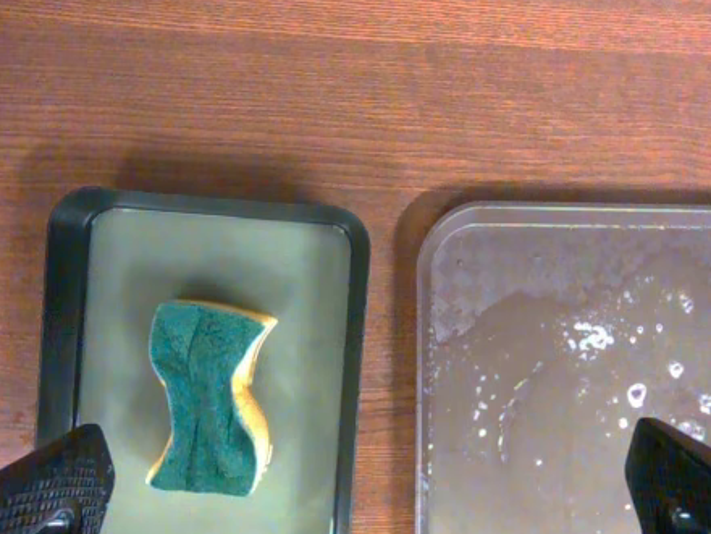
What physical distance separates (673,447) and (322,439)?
29.9 cm

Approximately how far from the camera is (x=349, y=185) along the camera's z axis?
14.27 inches

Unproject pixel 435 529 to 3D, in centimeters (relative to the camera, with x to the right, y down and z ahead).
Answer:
(5.6, 18.4, 36.4)

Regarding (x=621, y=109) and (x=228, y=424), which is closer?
(x=228, y=424)

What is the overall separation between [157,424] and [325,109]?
23.9 cm

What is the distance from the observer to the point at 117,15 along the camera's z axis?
352 mm

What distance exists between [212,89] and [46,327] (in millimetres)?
182

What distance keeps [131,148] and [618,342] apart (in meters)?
0.366

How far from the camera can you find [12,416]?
0.344m

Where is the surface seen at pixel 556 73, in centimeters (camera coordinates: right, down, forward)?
(14.7, -14.1, 37.5)

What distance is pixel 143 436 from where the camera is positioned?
34.8cm

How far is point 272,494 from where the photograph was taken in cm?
35.4

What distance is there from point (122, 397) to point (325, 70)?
0.258m

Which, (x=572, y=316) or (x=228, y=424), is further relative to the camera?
(x=572, y=316)

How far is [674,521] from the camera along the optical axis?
8.1 cm

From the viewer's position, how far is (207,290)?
352 mm

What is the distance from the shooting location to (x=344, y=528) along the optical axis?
35.4 centimetres

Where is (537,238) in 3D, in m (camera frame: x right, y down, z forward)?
(0.130, -0.020, 0.371)

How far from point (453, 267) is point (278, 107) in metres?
0.163

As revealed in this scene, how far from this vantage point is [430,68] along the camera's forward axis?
1.208ft
